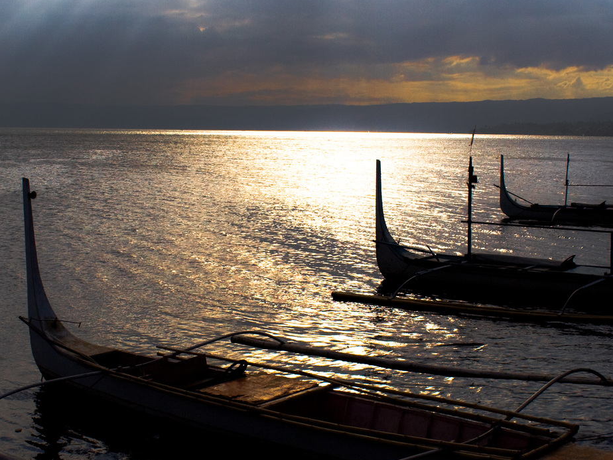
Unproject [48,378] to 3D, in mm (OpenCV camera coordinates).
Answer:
(-5789, 3317, 14079)

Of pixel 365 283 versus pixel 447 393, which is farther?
pixel 365 283

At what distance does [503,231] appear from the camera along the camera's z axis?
44058mm

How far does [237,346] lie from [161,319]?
370 centimetres

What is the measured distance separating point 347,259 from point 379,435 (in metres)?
22.7

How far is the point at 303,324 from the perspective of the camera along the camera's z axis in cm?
2007

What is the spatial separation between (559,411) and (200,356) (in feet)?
25.7

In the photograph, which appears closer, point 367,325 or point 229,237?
point 367,325

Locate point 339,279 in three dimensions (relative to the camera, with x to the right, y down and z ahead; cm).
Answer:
(137, 210, 2713)

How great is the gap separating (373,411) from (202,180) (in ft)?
229

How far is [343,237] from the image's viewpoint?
38702 millimetres

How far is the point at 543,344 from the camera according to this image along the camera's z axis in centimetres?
1938

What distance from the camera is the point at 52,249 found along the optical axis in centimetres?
3165

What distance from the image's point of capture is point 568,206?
147 ft

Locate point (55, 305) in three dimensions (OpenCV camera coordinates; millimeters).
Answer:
(-8716, 2628, 21799)

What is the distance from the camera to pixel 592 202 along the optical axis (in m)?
66.4

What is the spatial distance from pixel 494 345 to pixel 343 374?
5.54 m

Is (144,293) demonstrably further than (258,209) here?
No

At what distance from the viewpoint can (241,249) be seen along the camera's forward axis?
109 feet

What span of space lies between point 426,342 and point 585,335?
205 inches

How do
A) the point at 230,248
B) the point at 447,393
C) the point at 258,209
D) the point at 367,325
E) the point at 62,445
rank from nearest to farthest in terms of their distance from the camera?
the point at 62,445
the point at 447,393
the point at 367,325
the point at 230,248
the point at 258,209

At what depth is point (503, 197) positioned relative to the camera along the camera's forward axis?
153 ft

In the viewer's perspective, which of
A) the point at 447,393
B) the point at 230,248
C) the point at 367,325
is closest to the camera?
the point at 447,393
